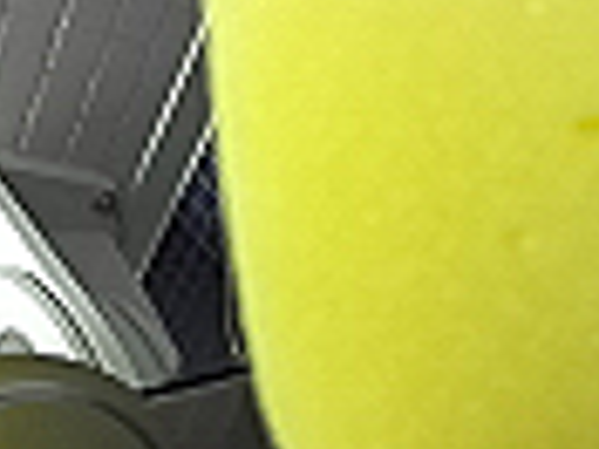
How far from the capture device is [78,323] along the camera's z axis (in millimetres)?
783

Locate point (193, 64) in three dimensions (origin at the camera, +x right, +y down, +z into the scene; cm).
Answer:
(-18.7, -28.9, 112.3)

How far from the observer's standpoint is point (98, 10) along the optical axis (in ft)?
3.110

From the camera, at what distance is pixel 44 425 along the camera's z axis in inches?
7.24

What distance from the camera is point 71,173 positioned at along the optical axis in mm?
1077

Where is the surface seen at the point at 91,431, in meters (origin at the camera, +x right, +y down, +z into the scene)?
(-0.065, 0.066, 0.195)

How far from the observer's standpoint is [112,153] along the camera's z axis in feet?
3.710

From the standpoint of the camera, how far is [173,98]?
114.5cm

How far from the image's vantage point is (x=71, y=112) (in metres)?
1.028

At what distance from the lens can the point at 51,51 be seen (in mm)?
941

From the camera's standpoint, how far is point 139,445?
208 mm

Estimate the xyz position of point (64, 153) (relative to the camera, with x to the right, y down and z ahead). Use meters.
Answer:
(-0.391, -0.119, 1.064)
